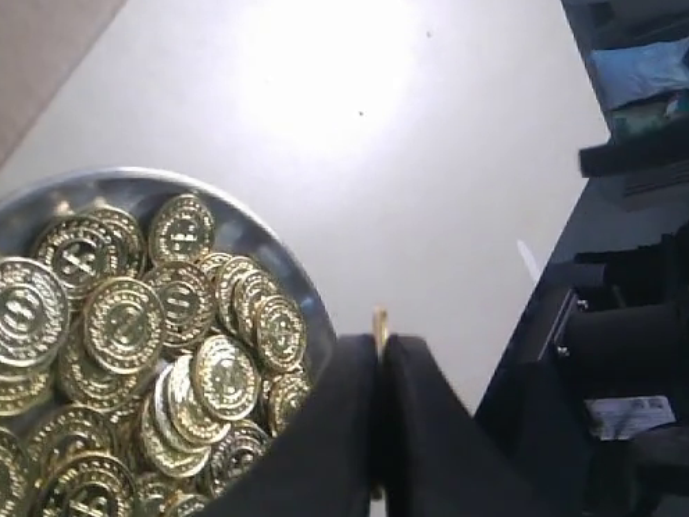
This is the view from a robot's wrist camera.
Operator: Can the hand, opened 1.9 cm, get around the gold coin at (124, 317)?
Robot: no
